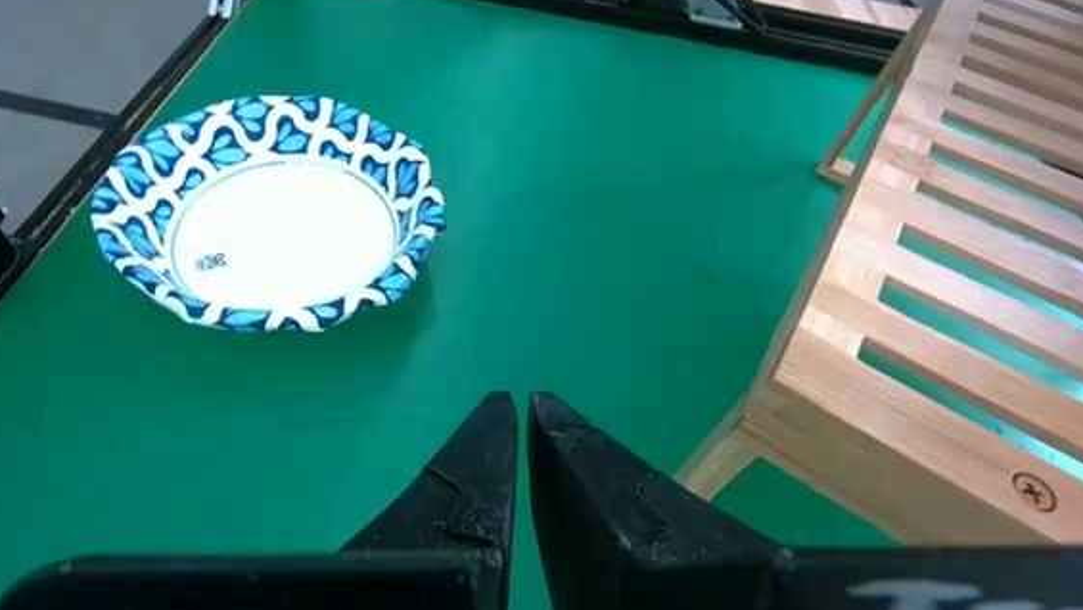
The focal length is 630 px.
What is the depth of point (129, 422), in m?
0.296
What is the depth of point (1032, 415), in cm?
14.3
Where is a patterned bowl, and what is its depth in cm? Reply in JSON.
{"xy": [267, 208], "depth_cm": 38.4}
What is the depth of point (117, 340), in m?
0.322
